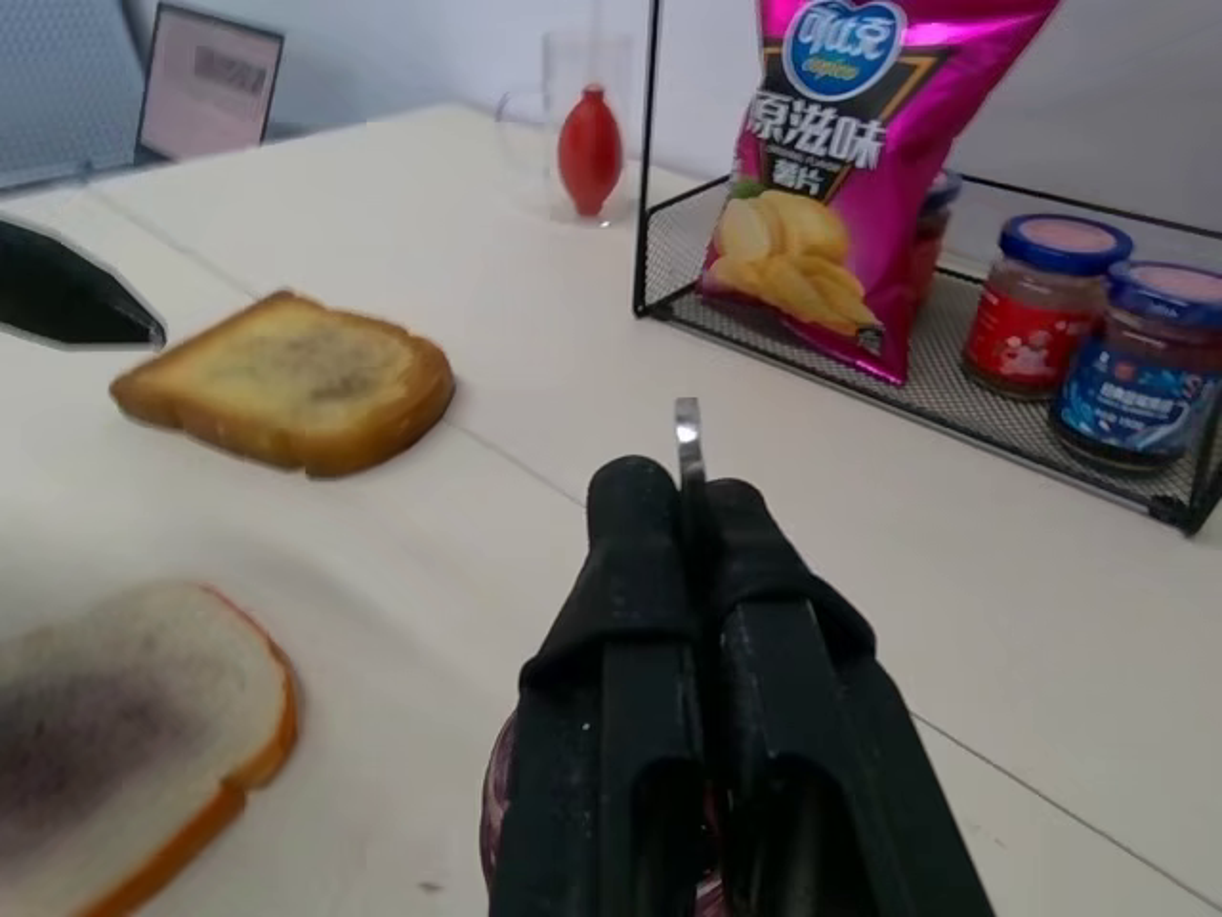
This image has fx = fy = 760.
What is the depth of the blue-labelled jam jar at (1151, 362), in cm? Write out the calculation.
True span ~ 9.7 cm
Endpoints: (1107, 467), (1191, 268)
Span in the image = sqrt((1191 - 1107)**2 + (467 - 268)**2) = 216 px
Depth = focal length * true span / span in the image = 760 * 9.7 / 216 = 34.1 cm
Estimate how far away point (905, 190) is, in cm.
35.7
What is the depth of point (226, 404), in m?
0.350
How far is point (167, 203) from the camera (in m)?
0.605
